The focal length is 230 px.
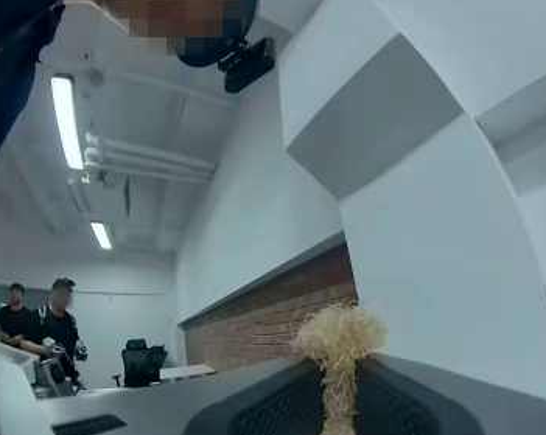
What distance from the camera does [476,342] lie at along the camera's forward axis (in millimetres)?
264

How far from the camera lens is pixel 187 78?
6.117ft

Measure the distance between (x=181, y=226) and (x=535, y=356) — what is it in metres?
4.096

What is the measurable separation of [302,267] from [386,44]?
0.921 metres

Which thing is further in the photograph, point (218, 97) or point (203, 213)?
point (203, 213)

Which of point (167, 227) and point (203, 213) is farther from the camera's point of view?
point (167, 227)

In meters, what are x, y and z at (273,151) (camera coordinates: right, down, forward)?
(-0.008, -0.342, 1.225)

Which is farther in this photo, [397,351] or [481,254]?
[397,351]

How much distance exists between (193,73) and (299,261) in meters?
1.807

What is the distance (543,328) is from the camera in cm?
17.1

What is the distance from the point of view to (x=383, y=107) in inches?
16.10

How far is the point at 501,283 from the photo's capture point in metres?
0.246

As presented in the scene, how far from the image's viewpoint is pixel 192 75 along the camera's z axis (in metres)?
1.848

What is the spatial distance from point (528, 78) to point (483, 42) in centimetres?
14.5

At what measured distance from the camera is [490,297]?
258 mm

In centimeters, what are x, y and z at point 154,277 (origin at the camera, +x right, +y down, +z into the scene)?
(-214.6, 102.1, 414.3)

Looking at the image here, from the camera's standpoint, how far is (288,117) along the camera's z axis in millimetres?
636

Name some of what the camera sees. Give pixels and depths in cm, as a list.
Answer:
- bristles (341,336): 9.2 cm
